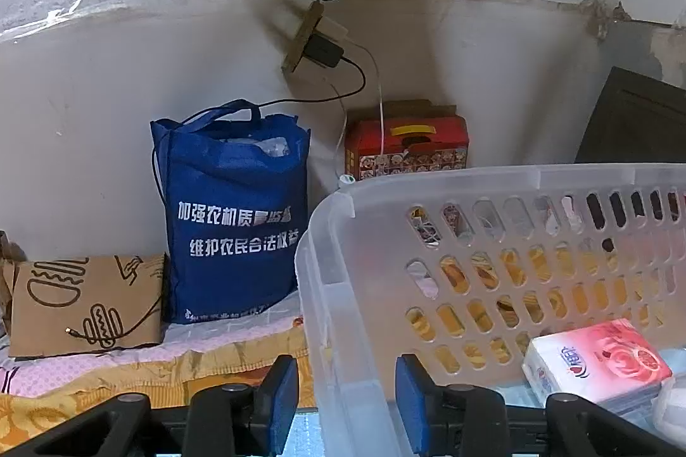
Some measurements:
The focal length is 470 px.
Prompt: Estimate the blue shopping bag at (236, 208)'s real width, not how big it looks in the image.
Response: The blue shopping bag at (236, 208) measures 9.6 inches across.

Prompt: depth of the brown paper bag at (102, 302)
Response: From where the picture was taken, the brown paper bag at (102, 302) is about 30.9 inches away.

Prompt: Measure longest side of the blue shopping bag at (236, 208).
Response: Measured end to end, the blue shopping bag at (236, 208) is approximately 15.0 inches.

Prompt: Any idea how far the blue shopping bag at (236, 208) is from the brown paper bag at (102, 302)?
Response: The segment joining the blue shopping bag at (236, 208) and the brown paper bag at (102, 302) has a length of 12.4 inches.

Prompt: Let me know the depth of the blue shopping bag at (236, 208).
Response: Measured from the camera, the blue shopping bag at (236, 208) is 29.5 inches away.

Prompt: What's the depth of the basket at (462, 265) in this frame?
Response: Looking through the camera, the basket at (462, 265) is about 8.8 inches away.

